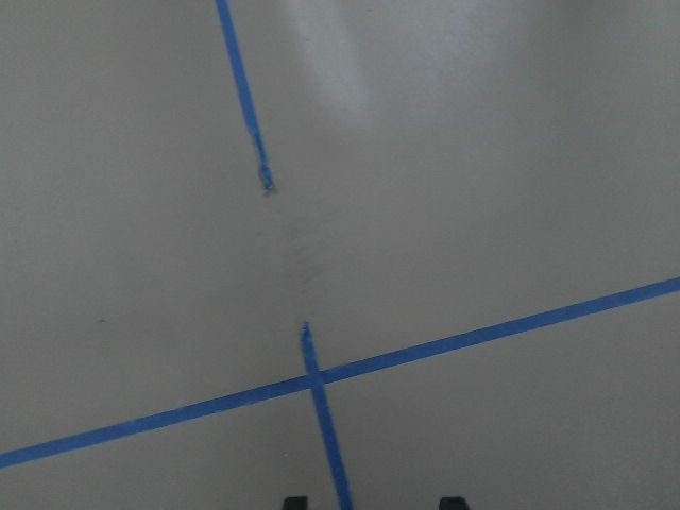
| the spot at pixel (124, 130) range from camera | 15.5 inches |
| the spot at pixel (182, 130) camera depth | 15.5 inches |
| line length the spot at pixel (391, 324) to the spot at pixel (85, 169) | 10.5 inches |
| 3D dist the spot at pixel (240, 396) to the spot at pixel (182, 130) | 8.4 inches |
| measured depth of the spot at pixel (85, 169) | 15.2 inches |
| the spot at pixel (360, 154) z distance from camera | 15.4 inches |
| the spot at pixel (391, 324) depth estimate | 14.3 inches |
